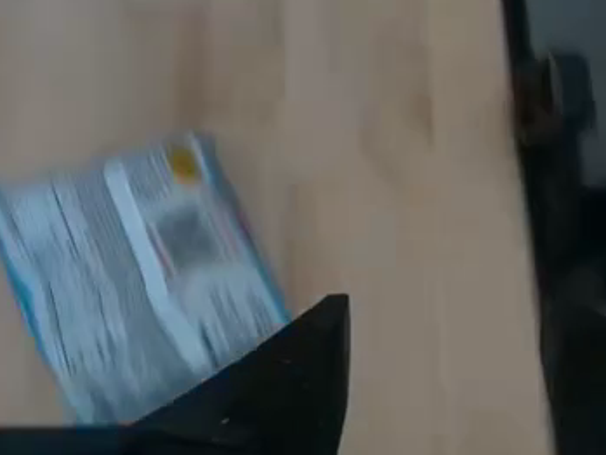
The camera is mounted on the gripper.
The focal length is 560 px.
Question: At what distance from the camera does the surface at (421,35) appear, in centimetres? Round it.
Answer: 36 cm

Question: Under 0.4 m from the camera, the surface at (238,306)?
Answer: yes

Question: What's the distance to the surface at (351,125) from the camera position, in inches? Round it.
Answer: 14 in

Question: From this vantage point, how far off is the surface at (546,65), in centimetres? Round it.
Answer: 32 cm

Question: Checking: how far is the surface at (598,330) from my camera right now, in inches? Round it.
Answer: 3 in

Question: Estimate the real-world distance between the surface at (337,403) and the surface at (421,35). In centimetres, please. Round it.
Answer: 32 cm

